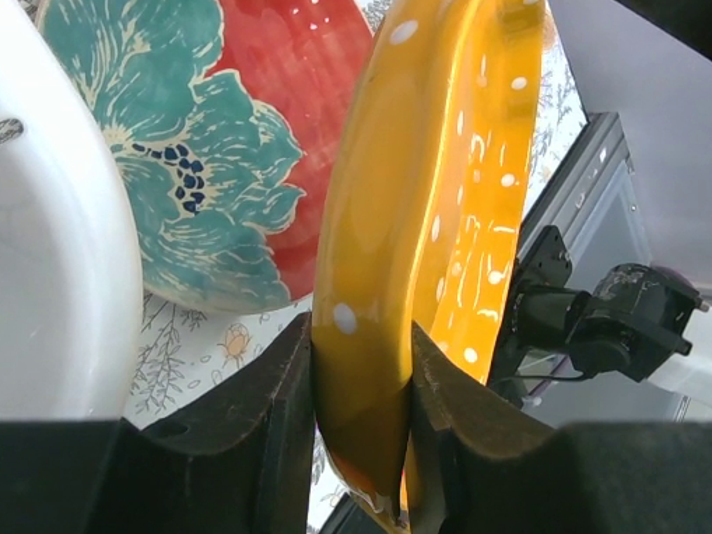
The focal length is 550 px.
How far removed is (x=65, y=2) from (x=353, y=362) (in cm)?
22.1

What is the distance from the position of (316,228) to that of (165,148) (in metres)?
0.10

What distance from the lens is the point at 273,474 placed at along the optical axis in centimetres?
7.3

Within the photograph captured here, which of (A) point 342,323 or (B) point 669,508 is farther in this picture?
(A) point 342,323

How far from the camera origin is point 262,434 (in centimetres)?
7.2

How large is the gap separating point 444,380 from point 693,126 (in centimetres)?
64.6

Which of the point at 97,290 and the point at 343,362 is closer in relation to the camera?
the point at 343,362

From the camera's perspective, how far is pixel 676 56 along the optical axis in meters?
0.56

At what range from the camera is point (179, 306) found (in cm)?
30.7

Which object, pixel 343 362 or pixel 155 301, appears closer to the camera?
pixel 343 362

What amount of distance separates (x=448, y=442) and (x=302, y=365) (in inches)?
1.74

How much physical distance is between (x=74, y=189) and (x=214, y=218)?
6.84 inches

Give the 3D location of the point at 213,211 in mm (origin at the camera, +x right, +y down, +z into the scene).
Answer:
(-78, -30, 302)

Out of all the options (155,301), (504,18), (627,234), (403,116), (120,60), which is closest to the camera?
(403,116)

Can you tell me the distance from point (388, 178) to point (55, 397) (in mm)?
104

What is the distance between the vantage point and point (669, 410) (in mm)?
782

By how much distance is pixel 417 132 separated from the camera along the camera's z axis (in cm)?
10.0

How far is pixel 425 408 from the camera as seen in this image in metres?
0.09

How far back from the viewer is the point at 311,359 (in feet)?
0.39

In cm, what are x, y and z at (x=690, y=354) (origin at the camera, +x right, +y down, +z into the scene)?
(25.1, 6.6, 40.6)

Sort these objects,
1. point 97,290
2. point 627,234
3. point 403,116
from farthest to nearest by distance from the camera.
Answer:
point 627,234 > point 97,290 > point 403,116

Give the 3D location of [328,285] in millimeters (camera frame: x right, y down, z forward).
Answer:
(-6, 4, 111)

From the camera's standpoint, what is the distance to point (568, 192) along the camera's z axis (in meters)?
0.59
